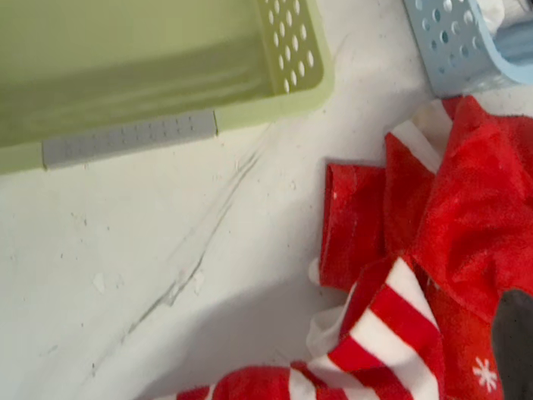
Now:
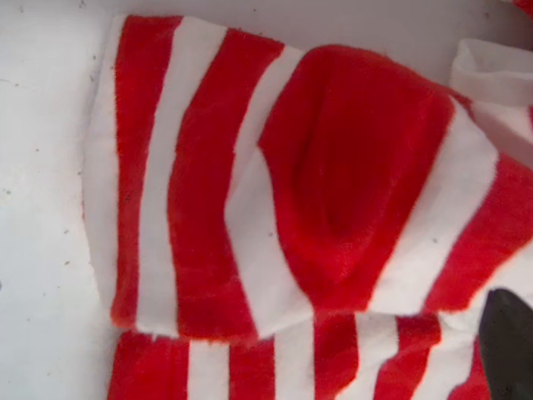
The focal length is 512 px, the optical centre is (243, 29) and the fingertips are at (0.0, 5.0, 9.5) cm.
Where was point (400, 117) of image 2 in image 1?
[265, 399]
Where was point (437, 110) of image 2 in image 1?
[282, 383]
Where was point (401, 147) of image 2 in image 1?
out of view
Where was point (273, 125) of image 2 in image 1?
out of view
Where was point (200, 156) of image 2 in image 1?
out of view
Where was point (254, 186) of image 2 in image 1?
out of view
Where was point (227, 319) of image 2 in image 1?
out of view
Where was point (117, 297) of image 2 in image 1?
out of view
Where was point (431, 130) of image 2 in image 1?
[283, 397]
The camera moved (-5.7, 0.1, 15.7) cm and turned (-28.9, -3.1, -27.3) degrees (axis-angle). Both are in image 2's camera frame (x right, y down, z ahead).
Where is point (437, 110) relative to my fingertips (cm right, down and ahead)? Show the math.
Match in image 1: (282, 383)
Lens distortion: small
With the camera's turn undone = (282, 383) rotated by (28.9, 3.1, 27.3) degrees = (217, 77)
Shift in x = 217 - 437 = -220 px
Pixels from centre = 217 - 243 = -26 px
Depth = (focal length · move right - pixels from centre · move ahead) / shift = (512 · (-5.7) - (-26) · 15.7) / (-220) = (-2918.4 - (-408.2)) / (-220) = -2510.2 / (-220) = 11.4 cm
Right of the camera = (x - centre x) · depth / focal length = (437 - 243) · 11.4 / 512 = 4.3 cm
Down from the camera = (y - centre y) · depth / focal length = (110 - 29) · 11.4 / 512 = 1.8 cm
Offset = (right, down, depth) - fingertips = (4.3, 1.8, 11.4) - (0.0, 5.0, 9.5) = (4.3, -3.2, 1.9) cm
Between the fingers? no
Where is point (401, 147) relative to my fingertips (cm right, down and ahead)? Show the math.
Match in image 1: out of view, so can't triangulate
Depth ≈ 12.0 cm
Right of the camera ≈ 3.7 cm
Down from the camera ≈ 2.6 cm
Offset = (right, down, depth) - fingertips = (3.7, 2.6, 12.0) - (0.0, 5.0, 9.5) = (3.7, -2.4, 2.5) cm
Between the fingers? no
